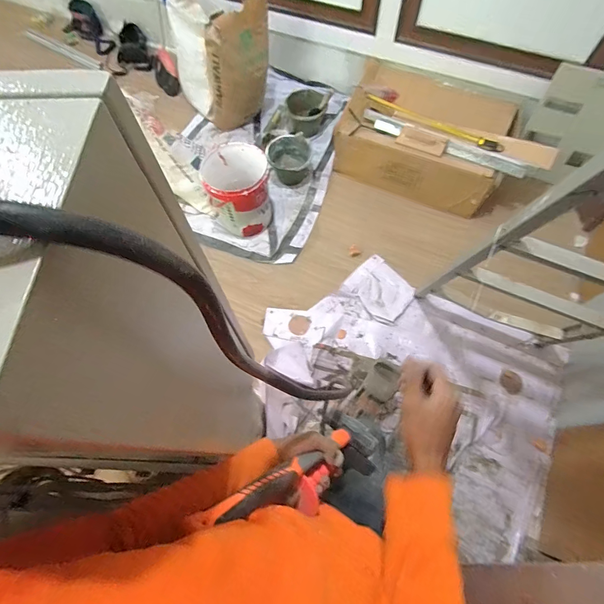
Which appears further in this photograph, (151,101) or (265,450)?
(151,101)

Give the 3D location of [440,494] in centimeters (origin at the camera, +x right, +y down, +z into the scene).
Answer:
(15.8, 21.9, 38.9)

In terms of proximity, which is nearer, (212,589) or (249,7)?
(212,589)

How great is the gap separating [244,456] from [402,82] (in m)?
2.32

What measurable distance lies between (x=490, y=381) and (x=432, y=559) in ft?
4.61

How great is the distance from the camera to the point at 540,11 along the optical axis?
162.3 centimetres

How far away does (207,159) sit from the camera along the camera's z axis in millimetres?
1669

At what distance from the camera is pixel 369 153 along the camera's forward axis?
185.1 cm

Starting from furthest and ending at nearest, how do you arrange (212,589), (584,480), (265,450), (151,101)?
(151,101) > (584,480) > (265,450) > (212,589)

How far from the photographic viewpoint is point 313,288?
1.76m

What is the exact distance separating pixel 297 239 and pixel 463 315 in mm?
920

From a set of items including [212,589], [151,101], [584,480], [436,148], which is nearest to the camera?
[212,589]

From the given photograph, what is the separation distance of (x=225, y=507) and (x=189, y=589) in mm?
194

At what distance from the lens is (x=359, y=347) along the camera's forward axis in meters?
1.61

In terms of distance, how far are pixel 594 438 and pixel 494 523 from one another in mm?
484

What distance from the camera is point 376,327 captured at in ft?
5.36

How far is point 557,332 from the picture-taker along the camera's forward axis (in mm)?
1386

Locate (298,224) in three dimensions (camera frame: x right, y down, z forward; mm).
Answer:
(-21, -434, 1897)

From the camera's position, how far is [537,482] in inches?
52.99

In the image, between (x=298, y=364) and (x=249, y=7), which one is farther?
(x=249, y=7)

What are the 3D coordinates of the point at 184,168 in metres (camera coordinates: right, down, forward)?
(-0.612, -0.692, 1.773)

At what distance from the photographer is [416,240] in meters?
1.93

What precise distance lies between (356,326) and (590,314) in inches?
33.91
